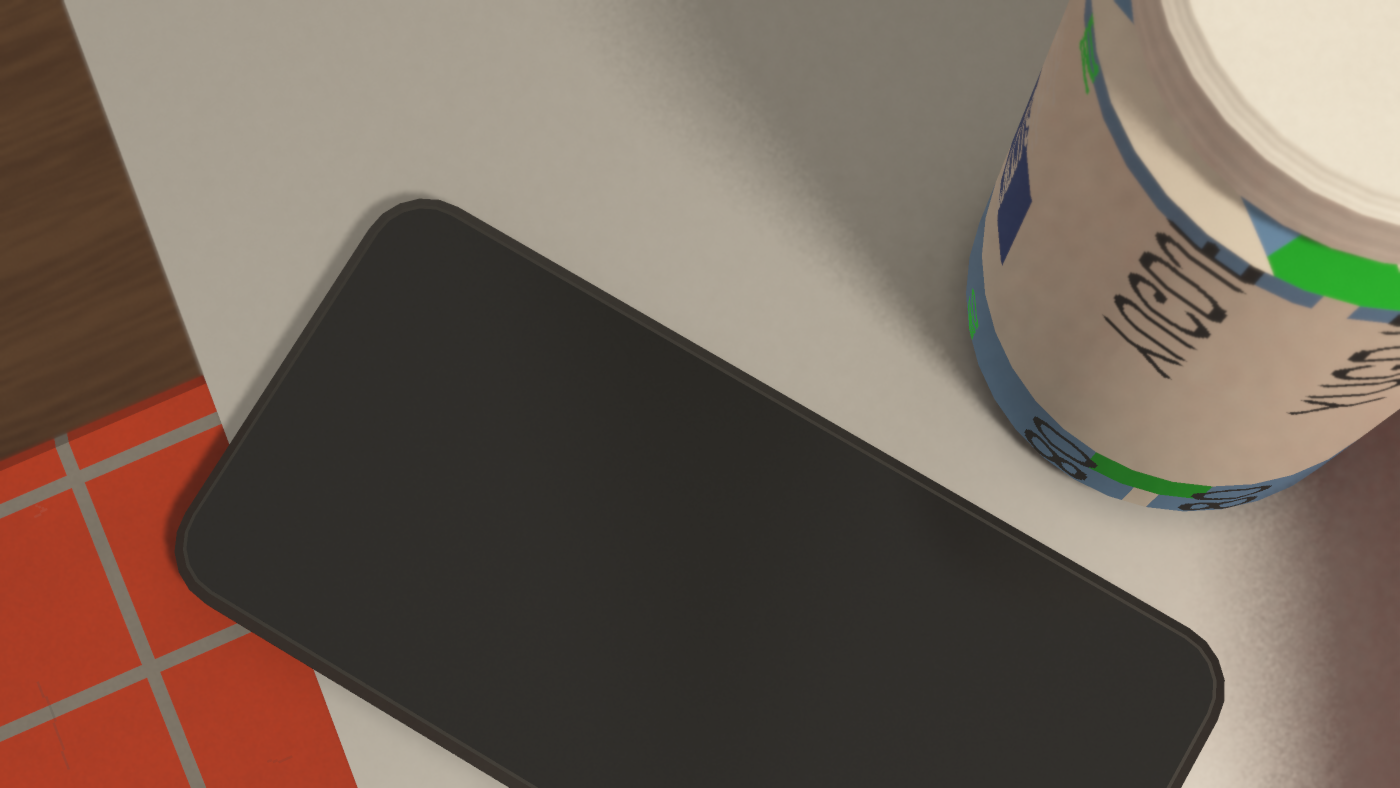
The camera is separated from the surface at (465, 569) by 34.4cm.
From the viewpoint of this photo, the phone at (653, 557) is 34.5cm away.
The distance of the phone at (653, 557) from the surface at (531, 220) is about 5.6cm.
